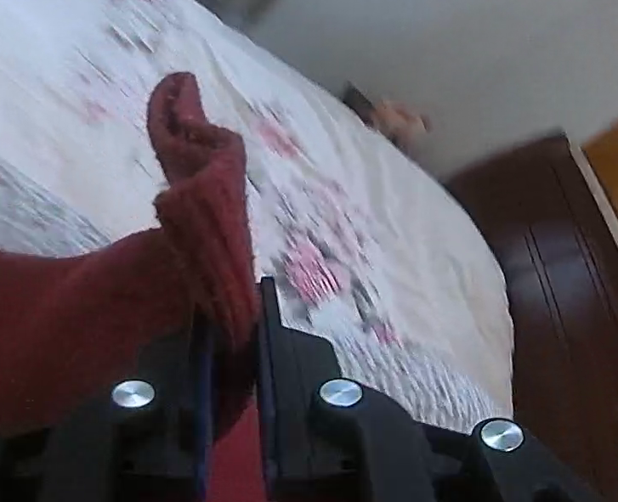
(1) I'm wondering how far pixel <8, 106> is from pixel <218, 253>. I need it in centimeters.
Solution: Approximately 62.0 centimetres.
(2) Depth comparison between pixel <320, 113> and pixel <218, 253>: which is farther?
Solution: Pixel <320, 113>.
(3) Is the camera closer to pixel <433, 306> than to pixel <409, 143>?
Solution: Yes.
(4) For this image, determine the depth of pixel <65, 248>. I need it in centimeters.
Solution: Approximately 38.4 centimetres.
